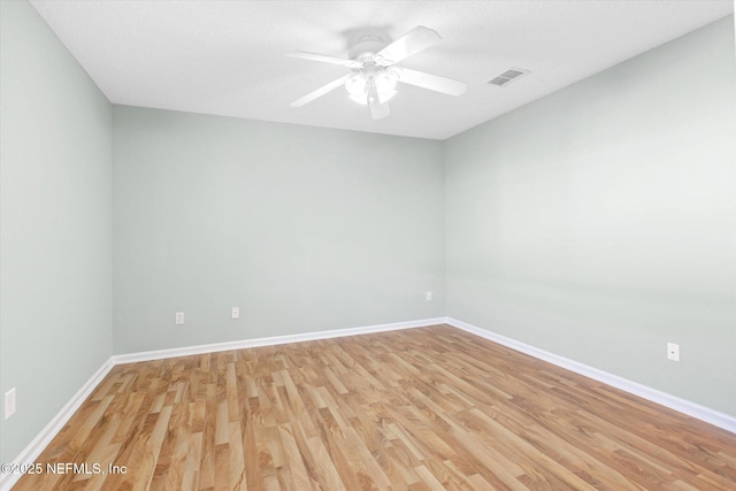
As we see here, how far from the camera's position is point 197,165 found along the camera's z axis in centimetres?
344

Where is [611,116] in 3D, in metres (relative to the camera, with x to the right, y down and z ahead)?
(1.88, -1.00, 2.61)

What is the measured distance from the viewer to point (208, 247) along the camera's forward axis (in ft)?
11.4

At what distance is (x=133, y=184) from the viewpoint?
10.6 feet

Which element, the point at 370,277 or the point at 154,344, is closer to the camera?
the point at 154,344

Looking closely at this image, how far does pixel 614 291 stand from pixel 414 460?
6.65 ft

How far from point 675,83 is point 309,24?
2.42 m

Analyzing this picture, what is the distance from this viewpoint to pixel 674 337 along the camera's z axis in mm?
2283

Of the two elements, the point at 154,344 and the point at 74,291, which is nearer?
the point at 74,291

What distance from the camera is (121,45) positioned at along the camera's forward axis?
2.21 m

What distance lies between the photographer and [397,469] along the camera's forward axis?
1.68 metres

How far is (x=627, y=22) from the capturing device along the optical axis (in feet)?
6.73

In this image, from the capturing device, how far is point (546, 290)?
317 centimetres

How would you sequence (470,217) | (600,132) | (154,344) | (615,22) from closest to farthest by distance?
(615,22) → (600,132) → (154,344) → (470,217)

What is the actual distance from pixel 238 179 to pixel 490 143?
2811mm

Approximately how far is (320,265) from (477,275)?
1874mm

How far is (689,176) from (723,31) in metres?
0.85

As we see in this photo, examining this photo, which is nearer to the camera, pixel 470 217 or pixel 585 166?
pixel 585 166

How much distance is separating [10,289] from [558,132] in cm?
390

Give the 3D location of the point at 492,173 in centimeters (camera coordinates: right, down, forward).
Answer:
(141, -82, 380)

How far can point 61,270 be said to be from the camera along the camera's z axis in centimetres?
213

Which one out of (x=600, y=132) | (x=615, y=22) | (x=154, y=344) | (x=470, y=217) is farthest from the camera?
(x=470, y=217)

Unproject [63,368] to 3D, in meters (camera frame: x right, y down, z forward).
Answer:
(-1.95, 0.79, 2.16)
